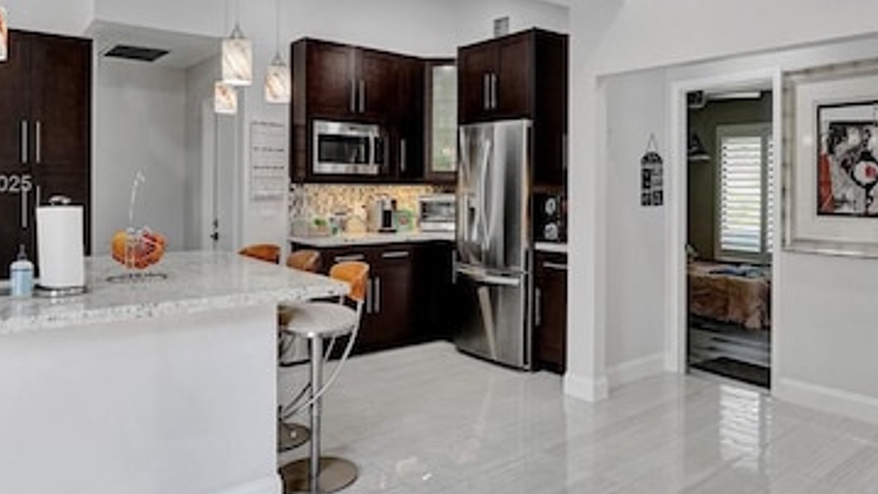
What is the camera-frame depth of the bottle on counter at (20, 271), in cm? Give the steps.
Edges: (22, 243), (20, 298)
Actual size parallel to the image plane ≈ 20.6 cm
Size in the image = √((22 − 20)² + (298 − 243)²) = 55 px
Focal length ≈ 680 px
Distance = focal length × actual size ÷ size in the image = 680 × 20.6 ÷ 55 = 254.7 cm
